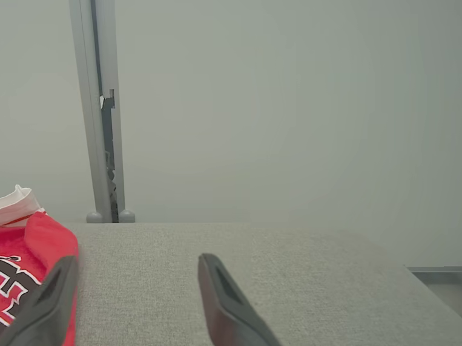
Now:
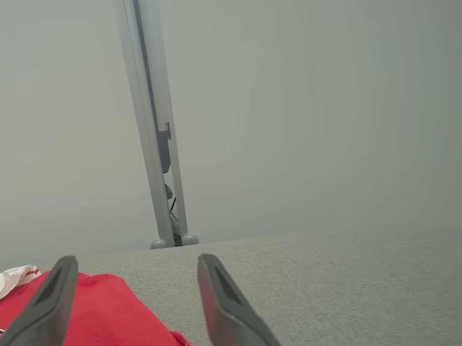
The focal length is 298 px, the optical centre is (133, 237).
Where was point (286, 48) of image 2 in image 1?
[238, 33]
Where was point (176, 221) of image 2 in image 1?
[115, 197]
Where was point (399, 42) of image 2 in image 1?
[345, 47]
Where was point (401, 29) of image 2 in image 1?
[349, 34]
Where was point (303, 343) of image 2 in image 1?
[179, 336]
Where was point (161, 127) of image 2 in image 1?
[106, 95]
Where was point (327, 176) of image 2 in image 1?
[262, 171]
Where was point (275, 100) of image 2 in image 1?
[221, 87]
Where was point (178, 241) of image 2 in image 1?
[115, 217]
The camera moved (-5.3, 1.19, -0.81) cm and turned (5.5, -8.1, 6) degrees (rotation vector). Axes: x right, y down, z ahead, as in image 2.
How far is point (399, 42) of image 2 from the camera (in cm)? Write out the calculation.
Match in image 1: (345, 47)
Lens distortion: too large to triangulate
Estimated depth ≈ 49.5 cm
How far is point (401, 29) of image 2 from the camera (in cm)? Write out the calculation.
Match in image 1: (349, 34)
Lens distortion: too large to triangulate
Estimated depth ≈ 48.6 cm
